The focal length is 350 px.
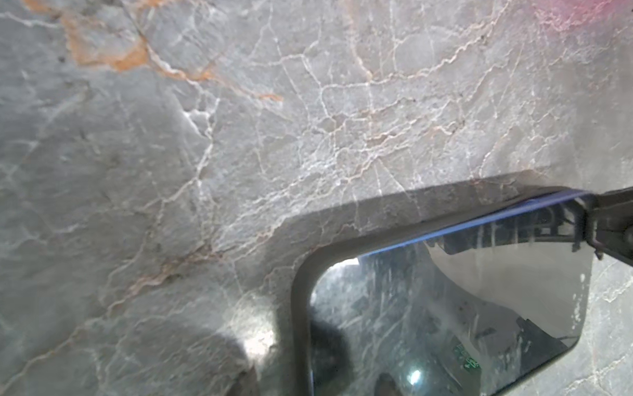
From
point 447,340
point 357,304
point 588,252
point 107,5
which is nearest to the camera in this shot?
point 107,5

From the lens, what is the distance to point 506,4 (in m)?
0.143

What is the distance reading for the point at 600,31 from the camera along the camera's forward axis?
0.179 metres

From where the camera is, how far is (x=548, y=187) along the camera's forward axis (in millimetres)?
165

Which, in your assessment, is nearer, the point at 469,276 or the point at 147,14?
the point at 147,14

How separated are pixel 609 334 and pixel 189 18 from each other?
26.2 centimetres

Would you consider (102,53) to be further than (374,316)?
No

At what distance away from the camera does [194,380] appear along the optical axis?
95 mm

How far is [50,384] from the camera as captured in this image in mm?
80

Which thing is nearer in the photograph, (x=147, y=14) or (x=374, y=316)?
(x=147, y=14)

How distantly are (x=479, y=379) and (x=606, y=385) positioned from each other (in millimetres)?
135

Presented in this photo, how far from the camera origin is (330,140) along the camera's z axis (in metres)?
0.109

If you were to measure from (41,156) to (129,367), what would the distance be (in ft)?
0.166

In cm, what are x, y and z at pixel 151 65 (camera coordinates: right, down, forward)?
(-4.0, -3.0, 8.4)

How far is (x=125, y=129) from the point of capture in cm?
8.3

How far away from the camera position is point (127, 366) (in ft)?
0.285

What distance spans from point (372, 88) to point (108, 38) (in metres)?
0.076

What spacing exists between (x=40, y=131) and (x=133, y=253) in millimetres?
32

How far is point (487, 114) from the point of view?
0.142 meters

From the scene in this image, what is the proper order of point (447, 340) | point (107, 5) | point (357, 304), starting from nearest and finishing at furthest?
point (107, 5) < point (357, 304) < point (447, 340)

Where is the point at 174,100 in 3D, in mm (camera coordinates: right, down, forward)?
(-36, -23, 87)

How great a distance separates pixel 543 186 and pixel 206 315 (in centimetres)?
15.7

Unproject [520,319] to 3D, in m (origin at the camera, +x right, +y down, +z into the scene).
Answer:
(0.083, 0.046, 0.142)
